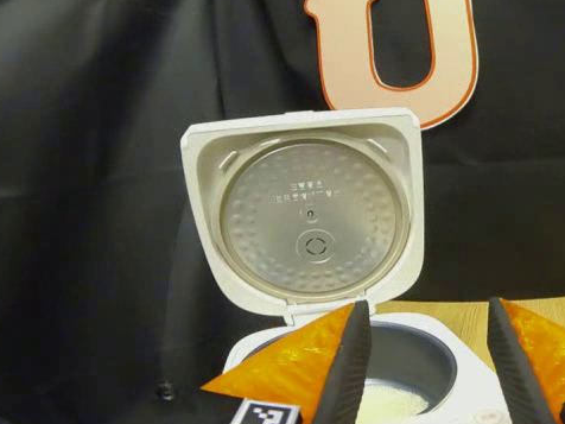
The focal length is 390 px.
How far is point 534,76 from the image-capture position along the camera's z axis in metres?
0.408

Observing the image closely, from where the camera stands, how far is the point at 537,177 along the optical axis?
1.544 ft

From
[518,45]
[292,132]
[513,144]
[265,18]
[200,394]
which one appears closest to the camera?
[200,394]

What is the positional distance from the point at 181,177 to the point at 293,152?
461 mm

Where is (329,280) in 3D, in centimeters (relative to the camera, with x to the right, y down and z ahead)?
(5.0, 9.1, 43.5)

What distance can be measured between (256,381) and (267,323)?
2.559 ft

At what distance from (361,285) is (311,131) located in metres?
0.213

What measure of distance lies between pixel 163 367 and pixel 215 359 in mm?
122

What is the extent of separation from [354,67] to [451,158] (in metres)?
0.245

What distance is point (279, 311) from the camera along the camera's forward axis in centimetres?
44.6

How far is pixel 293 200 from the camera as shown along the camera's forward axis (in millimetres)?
393

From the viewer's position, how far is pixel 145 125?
2.392 feet

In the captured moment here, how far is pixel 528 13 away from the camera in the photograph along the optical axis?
14.79 inches

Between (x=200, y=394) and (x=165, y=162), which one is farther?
(x=165, y=162)

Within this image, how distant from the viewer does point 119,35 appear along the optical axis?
2.179 feet

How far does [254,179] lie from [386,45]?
14.45 inches

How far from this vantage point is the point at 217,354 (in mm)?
779

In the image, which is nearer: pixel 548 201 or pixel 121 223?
pixel 548 201

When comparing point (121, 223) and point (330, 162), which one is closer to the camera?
point (330, 162)

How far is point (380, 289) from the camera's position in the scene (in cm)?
43.8

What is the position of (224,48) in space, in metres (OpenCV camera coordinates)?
(-0.157, -0.410, 0.803)

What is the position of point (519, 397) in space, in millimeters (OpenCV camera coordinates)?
(58, 64, 81)

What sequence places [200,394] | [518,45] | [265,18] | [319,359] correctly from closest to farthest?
[200,394] < [319,359] < [518,45] < [265,18]
